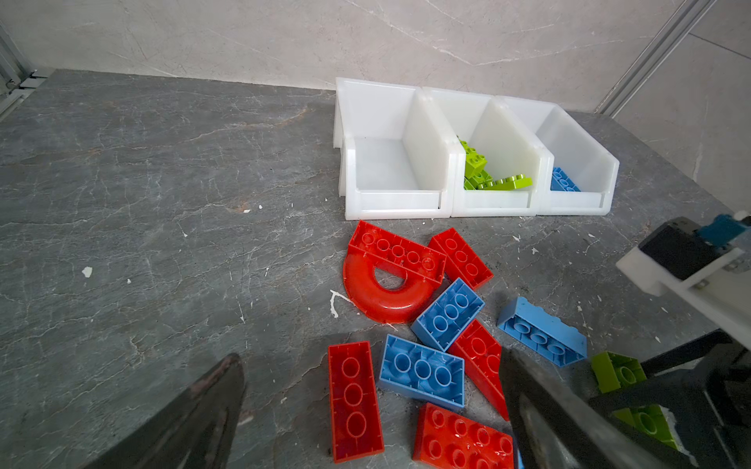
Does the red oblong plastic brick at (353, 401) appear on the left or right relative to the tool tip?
Left

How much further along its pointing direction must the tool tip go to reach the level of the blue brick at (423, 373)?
Around 0.070 m

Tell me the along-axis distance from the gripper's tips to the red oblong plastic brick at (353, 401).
Around 0.050 m

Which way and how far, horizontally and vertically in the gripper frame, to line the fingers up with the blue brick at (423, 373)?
Right by 0.039 m, down by 0.101 m

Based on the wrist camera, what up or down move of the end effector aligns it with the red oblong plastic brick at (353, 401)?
Down by 0.099 m

